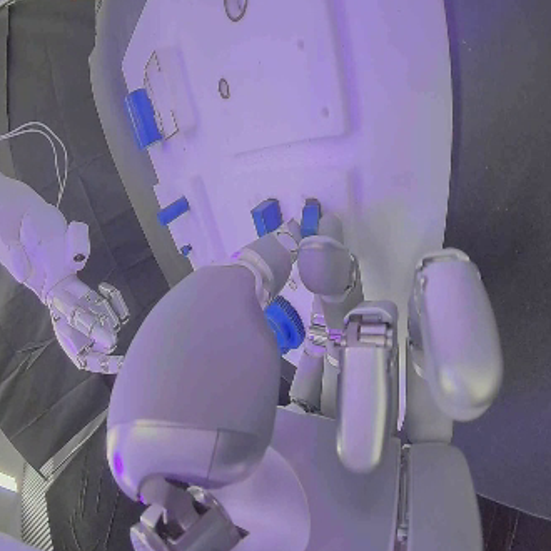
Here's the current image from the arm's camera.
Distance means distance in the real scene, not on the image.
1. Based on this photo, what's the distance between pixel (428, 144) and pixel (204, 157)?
190 mm
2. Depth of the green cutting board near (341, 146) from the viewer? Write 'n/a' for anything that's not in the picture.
n/a
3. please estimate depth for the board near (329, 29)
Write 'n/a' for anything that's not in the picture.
80 mm
